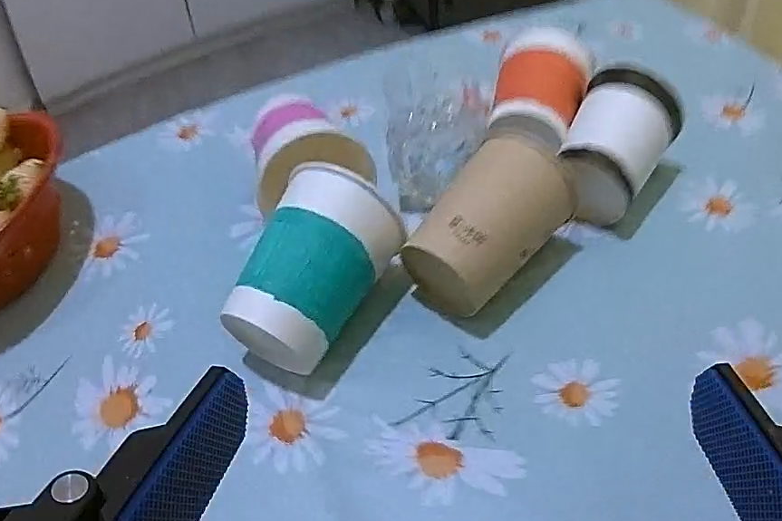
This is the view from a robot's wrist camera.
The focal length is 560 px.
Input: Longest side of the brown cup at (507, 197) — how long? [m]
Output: Estimated 0.101 m.
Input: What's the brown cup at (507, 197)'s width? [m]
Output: Approximately 0.056 m.
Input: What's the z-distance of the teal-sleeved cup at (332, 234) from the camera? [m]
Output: Maybe 0.266 m.
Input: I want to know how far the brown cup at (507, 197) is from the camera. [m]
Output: 0.287 m.
